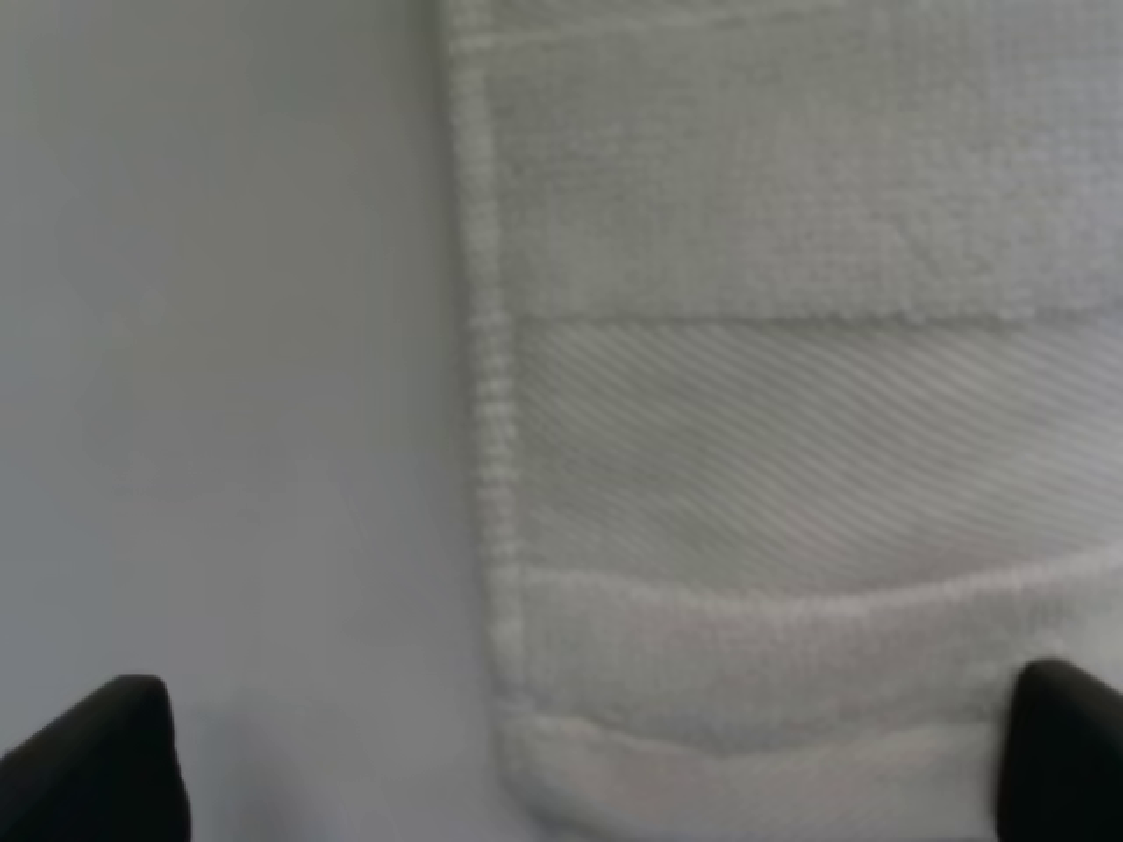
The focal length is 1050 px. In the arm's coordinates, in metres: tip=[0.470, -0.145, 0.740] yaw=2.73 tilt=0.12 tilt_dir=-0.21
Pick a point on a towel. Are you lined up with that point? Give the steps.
Towel: pixel (793, 246)
Going straight down, the gripper lands at: (604, 652)
Offset right in the image ≈ 0.019 m
Offset up in the image ≈ 0.049 m
Image right, in the arm's axes = (cos(yaw), sin(yaw)) = (cos(2.73), sin(2.73)) = (-0.916, 0.400)
Image up, in the arm's axes = (-sin(yaw), cos(yaw)) = (-0.400, -0.916)
Move = offset right * image right + offset up * image up = 0.019 * (-0.916, 0.400) + 0.049 * (-0.400, -0.916) = (-0.037, -0.037) m
Goal = tip + move = (0.470, -0.145) + (-0.037, -0.037) = (0.433, -0.182) m
Distance to move = sqrt((-0.037)^2 + (-0.037)^2) = 0.052 m
Lined up (within 0.02 m)? 0.052 >= 0.02, so no
